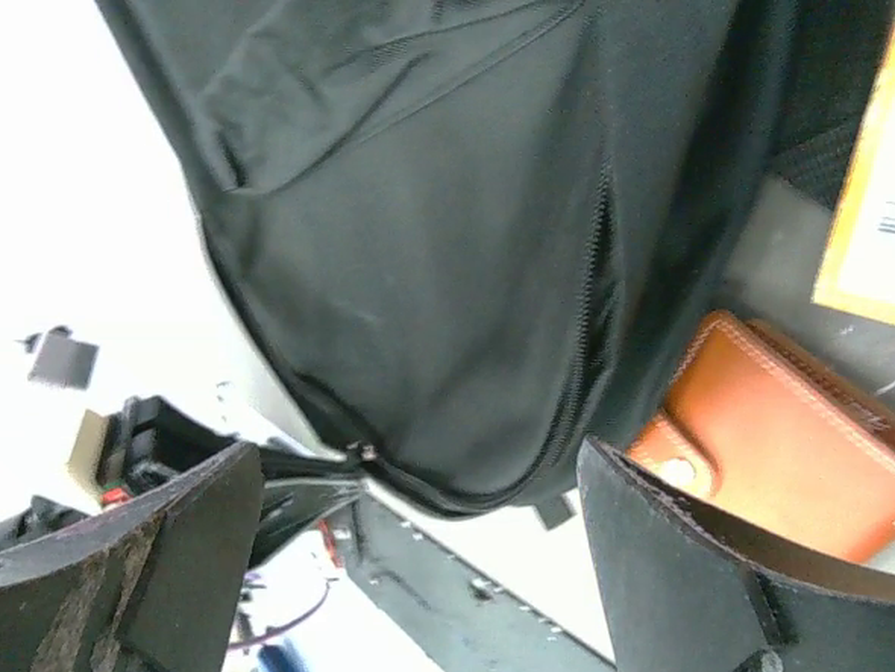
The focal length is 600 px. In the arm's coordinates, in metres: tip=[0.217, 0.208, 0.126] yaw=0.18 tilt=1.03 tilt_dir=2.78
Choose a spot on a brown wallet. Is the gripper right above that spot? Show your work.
Brown wallet: at (762, 433)
Spot straight below the gripper: (664, 361)
Error right in the image ≈ 0.036 m
Error up in the image ≈ -0.012 m
Image right, in the arm's axes = (cos(yaw), sin(yaw)) = (cos(0.18), sin(0.18)) = (0.984, 0.179)
Image up, in the arm's axes = (-sin(yaw), cos(yaw)) = (-0.179, 0.984)
Move = error right × image right + error up × image up = 0.036 × (0.984, 0.179) + (-0.012) × (-0.179, 0.984) = (0.038, -0.005) m
New position = tip + move = (0.217, 0.208) + (0.038, -0.005) = (0.255, 0.203) m
Distance to move = √(0.038² + (-0.005)²) = 0.038 m
Lined up (within 0.02 m)? 0.038 ≥ 0.02, so no
